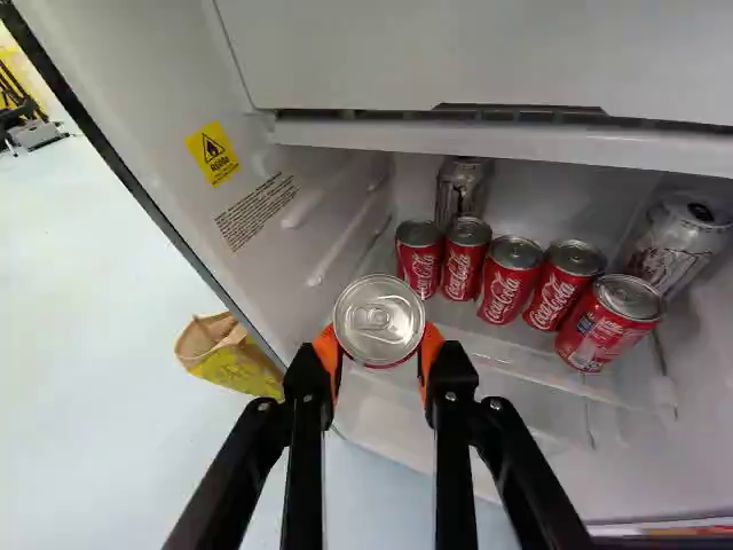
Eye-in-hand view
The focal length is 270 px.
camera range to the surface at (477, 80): 13.5 centimetres
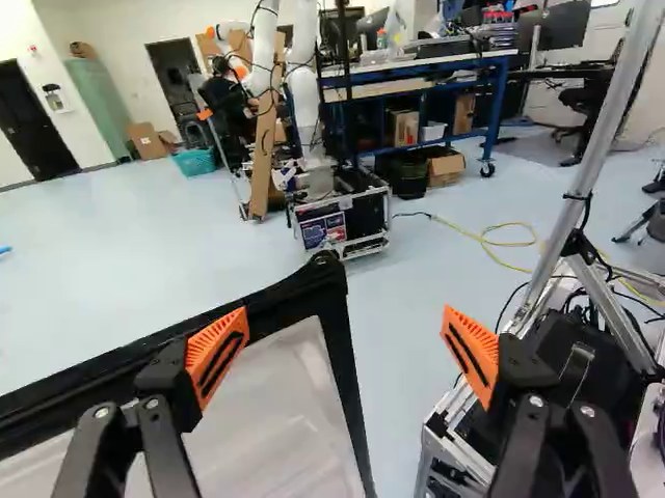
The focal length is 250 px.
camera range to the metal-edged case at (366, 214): 141.7 centimetres
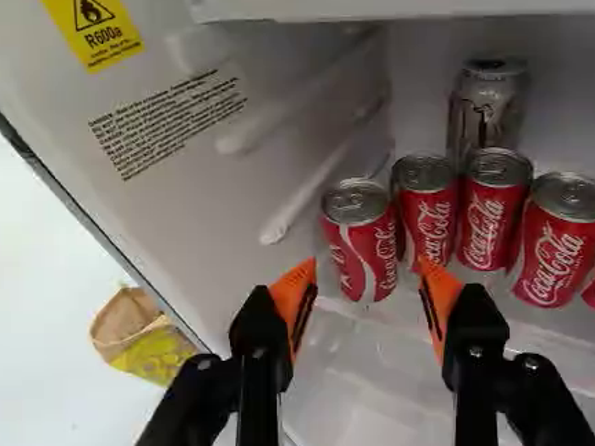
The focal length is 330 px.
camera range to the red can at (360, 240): 23.8 centimetres
